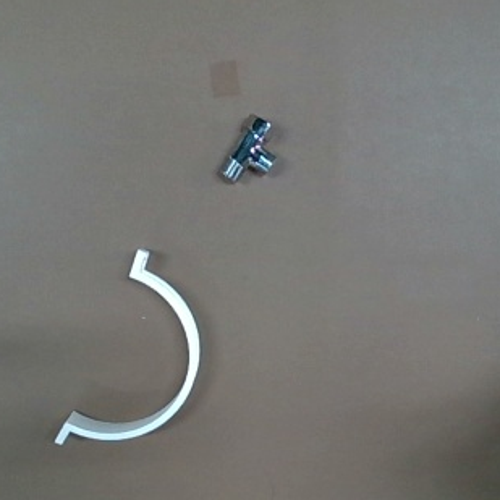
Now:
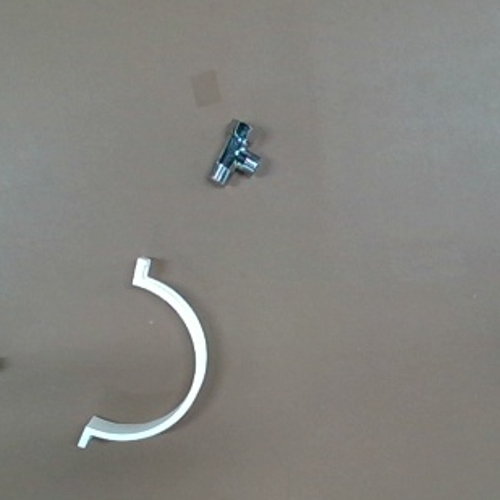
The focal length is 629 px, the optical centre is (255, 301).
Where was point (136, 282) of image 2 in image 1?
[133, 274]
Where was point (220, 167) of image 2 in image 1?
[233, 163]
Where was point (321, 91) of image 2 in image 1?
[343, 95]
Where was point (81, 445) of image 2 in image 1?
[58, 442]
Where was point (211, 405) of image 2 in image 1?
[199, 409]
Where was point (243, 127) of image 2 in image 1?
[260, 123]
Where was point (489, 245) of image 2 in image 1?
[496, 268]
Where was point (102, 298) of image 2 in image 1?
[94, 288]
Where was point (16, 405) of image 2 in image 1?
out of view
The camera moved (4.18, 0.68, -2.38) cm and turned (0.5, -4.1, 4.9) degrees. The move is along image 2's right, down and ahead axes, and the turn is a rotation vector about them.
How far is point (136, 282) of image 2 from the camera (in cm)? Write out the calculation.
Match in image 1: (133, 274)
Lens distortion: small
With the camera's turn undone = (133, 274) rotated by (-0.5, 4.1, -4.9) degrees = (178, 288)
Disparity in x = 178 − 136 = 42 px
Pixels from centre = 178 − 255 = -77 px
Depth = (focal length × move right − pixels from centre × move ahead) / disparity = (629 × 4.18 − (-77) × (-2.38)) / 42 = (2629.22 − 183.26) / 42 = 2445.96 / 42 = 58.2 cm
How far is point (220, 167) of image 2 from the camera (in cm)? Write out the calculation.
Match in image 1: (233, 163)
Lens distortion: small
With the camera's turn undone = (233, 163) rotated by (-0.5, 4.1, -4.9) degrees = (267, 169)
Disparity in x = 267 − 220 = 47 px
Pixels from centre = 267 − 255 = 12 px
Depth = (focal length × move right − pixels from centre × move ahead) / disparity = (629 × 4.18 − 12 × (-2.38)) / 47 = (2629.22 − (-28.56)) / 47 = 2657.78 / 47 = 56.5 cm
